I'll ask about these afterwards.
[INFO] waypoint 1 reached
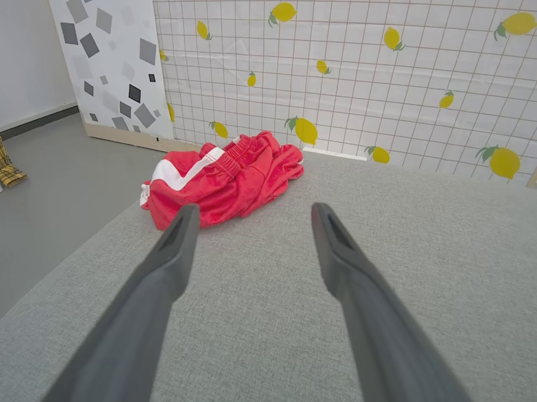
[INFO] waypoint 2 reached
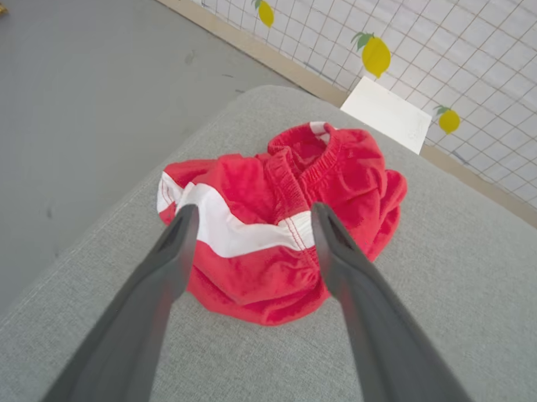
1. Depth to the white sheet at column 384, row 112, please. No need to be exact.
76 cm
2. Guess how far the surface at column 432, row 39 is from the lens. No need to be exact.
67 cm
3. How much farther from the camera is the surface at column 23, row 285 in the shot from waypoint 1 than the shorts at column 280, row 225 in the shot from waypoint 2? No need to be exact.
47 cm
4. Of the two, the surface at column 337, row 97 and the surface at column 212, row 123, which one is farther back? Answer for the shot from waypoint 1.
the surface at column 212, row 123
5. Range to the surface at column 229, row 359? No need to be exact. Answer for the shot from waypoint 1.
21 cm
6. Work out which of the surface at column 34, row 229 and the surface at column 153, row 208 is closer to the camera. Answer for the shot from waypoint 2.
the surface at column 153, row 208
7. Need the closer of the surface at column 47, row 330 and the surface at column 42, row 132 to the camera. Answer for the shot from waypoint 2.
the surface at column 47, row 330
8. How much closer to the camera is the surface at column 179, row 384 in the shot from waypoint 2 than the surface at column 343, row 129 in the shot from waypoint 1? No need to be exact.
76 cm
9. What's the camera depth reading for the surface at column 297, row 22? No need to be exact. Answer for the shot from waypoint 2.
79 cm
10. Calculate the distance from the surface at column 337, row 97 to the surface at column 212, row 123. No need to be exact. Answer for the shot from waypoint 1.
48 cm
